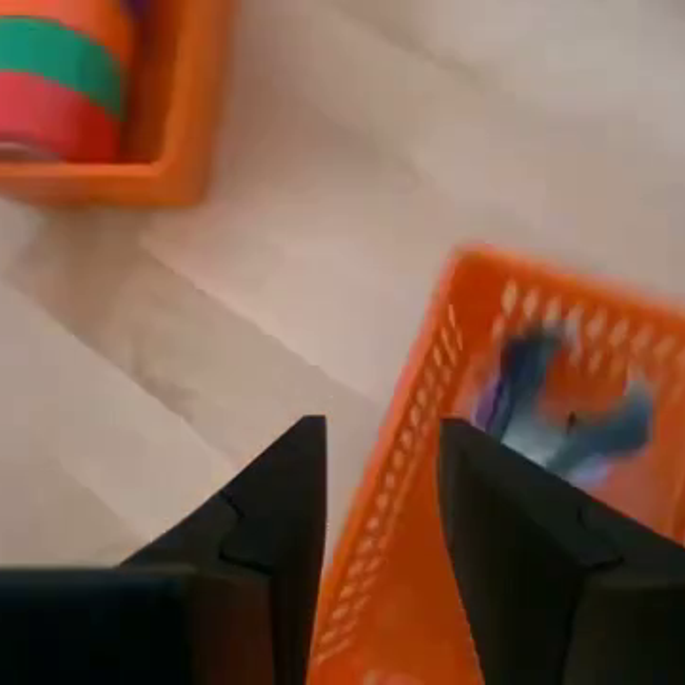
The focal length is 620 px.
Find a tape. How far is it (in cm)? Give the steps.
Pixel: (21, 120)
Endpoints: (32, 75), (32, 160)
Span in pixels = 160 - 75 = 85 px
Actual span ≈ 3.1 cm
Distance from the camera = focal length * actual span / span in pixels = 620 * 3.1 / 85 = 22.6 cm
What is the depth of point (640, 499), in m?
0.212
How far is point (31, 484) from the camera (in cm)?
24.8
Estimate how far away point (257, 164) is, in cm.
27.2
